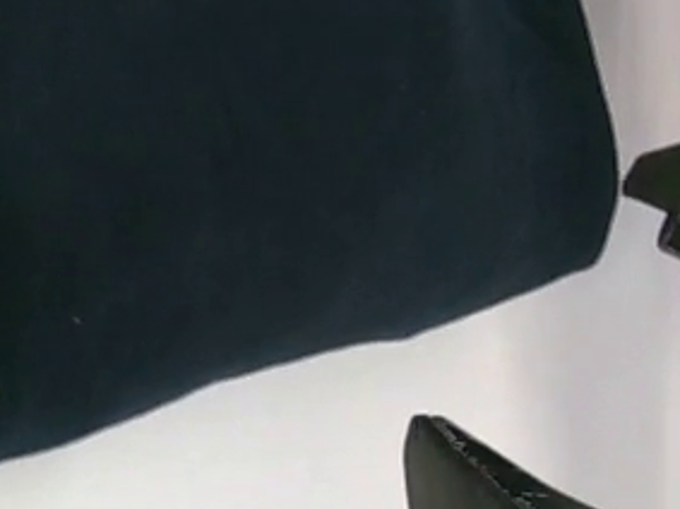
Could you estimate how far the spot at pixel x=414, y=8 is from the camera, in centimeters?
26.9 centimeters
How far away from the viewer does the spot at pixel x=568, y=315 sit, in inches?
14.2 inches
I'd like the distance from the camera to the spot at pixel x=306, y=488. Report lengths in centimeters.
27.3 centimeters
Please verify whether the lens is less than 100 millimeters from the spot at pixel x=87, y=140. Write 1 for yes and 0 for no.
0
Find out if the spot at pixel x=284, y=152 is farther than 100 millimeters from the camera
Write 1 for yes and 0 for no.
1
